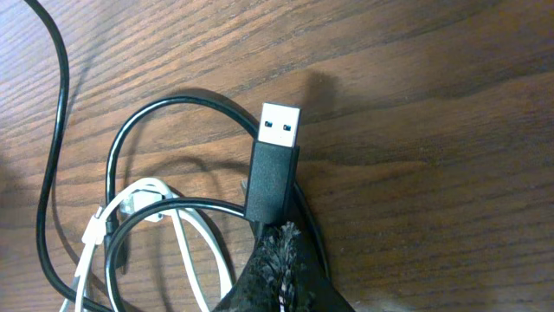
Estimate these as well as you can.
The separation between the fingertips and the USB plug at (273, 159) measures 35 millimetres.
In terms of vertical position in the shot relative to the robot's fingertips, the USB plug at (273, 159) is further up.
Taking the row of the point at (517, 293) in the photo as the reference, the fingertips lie above it.
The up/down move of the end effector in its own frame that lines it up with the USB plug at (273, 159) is 34 millimetres up.
